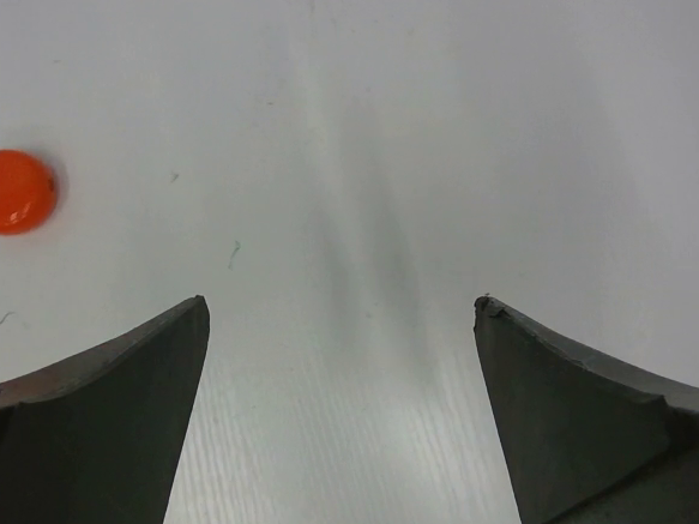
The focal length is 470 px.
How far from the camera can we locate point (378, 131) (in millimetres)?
271

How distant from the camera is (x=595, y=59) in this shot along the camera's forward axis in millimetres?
275

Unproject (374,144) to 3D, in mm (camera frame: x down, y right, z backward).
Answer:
(-68, 15, -271)

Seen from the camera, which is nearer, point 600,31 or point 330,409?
point 330,409

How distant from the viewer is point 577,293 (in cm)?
25.9

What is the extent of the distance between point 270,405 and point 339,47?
0.21 meters

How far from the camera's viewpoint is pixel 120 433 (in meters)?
0.09

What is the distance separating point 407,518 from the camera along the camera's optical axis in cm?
24.7

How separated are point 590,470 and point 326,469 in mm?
193

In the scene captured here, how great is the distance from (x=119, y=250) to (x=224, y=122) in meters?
0.10

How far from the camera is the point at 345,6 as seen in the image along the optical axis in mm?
281

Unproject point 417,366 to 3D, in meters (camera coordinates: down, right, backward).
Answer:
(0.057, 0.037, -0.256)

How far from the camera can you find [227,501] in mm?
249

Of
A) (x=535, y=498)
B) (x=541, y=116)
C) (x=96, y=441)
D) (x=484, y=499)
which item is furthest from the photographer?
(x=541, y=116)

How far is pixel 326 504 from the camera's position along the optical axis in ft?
0.82

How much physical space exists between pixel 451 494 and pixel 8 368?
0.828 feet

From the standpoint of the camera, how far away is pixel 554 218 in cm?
26.4

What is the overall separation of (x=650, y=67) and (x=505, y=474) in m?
0.25

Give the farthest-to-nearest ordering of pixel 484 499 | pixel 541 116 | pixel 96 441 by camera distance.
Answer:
pixel 541 116
pixel 484 499
pixel 96 441

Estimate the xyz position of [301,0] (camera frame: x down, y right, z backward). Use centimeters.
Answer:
(-16.0, -2.9, -28.2)

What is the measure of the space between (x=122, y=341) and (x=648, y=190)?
0.28m

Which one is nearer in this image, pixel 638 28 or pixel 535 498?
pixel 535 498
